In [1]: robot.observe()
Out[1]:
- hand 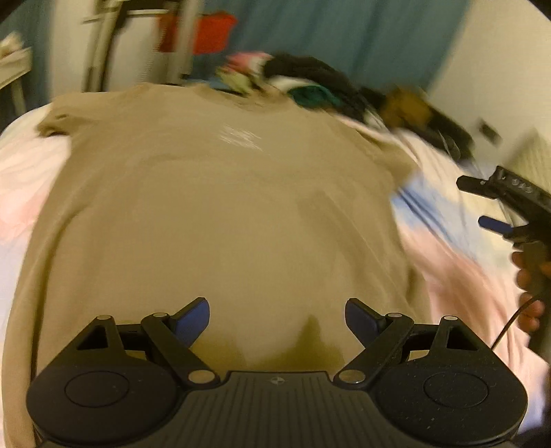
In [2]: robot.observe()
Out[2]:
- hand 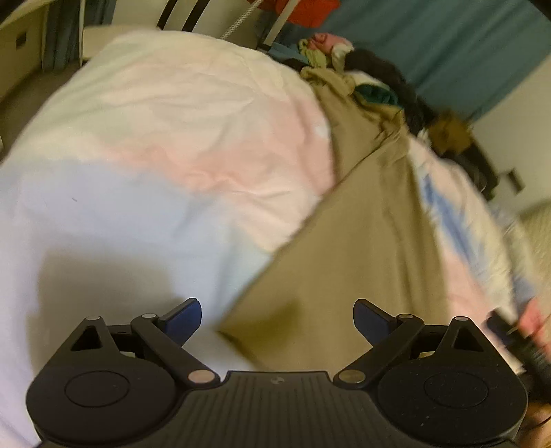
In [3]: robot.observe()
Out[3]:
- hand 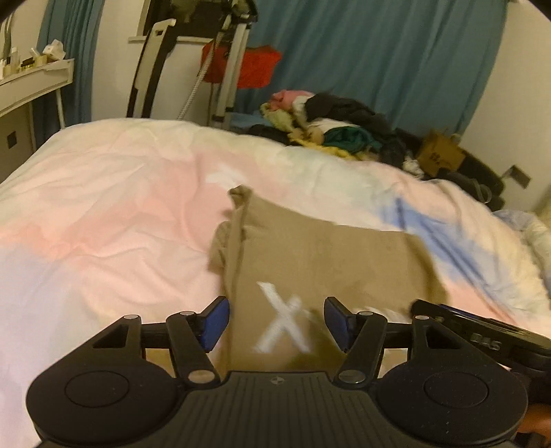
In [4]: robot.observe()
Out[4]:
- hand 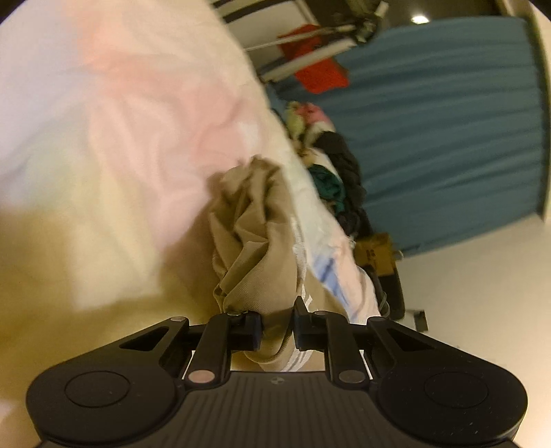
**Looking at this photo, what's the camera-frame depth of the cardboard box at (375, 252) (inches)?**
69.6 inches

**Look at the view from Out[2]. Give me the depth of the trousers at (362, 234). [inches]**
11.3 inches

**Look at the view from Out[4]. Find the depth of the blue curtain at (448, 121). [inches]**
51.2 inches

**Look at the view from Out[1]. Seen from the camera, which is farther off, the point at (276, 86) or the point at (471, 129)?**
The point at (471, 129)

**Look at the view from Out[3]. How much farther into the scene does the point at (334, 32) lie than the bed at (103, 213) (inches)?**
34.9 inches

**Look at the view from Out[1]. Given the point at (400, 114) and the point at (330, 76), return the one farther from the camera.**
The point at (400, 114)

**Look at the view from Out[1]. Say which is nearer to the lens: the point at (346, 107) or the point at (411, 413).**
The point at (411, 413)

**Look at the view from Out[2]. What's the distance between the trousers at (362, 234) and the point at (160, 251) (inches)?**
8.5 inches

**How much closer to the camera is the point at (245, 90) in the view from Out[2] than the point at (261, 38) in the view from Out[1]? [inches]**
31.3 inches

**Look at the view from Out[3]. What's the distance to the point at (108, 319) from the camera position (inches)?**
6.2 inches

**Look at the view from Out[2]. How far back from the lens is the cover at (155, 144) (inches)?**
8.6 inches

